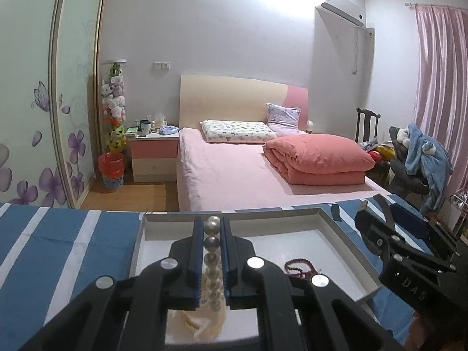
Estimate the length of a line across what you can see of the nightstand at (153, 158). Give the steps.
True span ≈ 46.5 cm
Edge pixels: (152, 132), (154, 181)
Apparent span = √((154 − 152)² + (181 − 132)²) = 49 px
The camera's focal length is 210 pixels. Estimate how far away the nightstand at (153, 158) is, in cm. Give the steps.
Distance = focal length × true span / apparent span = 210 × 46.5 / 49 = 199.3 cm
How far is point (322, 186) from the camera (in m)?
1.208
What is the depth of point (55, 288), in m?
0.189
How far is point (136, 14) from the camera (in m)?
1.596
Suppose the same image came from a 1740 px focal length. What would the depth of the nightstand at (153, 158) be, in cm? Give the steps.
Distance = focal length × true span / apparent span = 1740 × 46.5 / 49 = 1651.2 cm
